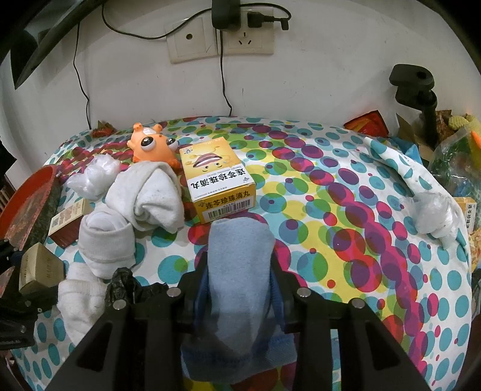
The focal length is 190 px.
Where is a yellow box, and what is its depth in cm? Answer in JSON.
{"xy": [221, 186], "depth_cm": 14.2}
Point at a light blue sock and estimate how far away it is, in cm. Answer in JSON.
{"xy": [237, 341], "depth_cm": 7.7}
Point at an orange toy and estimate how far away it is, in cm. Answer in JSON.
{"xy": [147, 143], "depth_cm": 17.3}
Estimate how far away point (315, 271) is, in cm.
12.1
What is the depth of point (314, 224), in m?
0.15
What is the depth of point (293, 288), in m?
0.08
